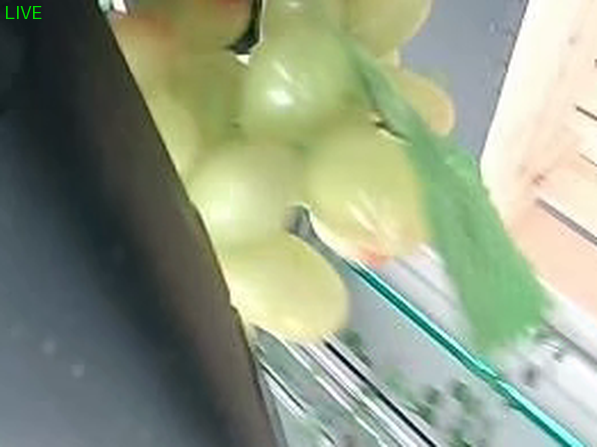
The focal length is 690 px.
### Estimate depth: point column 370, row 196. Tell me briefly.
It's about 13.2 cm away.

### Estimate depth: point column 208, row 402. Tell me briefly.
Looks like 8.7 cm.

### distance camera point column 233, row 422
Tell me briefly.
It's about 9.3 cm away.

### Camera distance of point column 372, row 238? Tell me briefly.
Somewhere near 13.4 cm.

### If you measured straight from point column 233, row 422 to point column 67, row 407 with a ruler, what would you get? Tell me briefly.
approx 2.7 cm

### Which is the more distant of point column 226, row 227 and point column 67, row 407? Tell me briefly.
Point column 226, row 227 is farther.

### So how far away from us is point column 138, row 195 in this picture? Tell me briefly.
Roughly 6.9 cm from the viewpoint.

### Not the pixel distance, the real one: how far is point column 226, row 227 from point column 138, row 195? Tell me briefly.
approx 6.0 cm

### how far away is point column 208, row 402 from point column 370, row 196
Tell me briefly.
Roughly 5.7 cm.

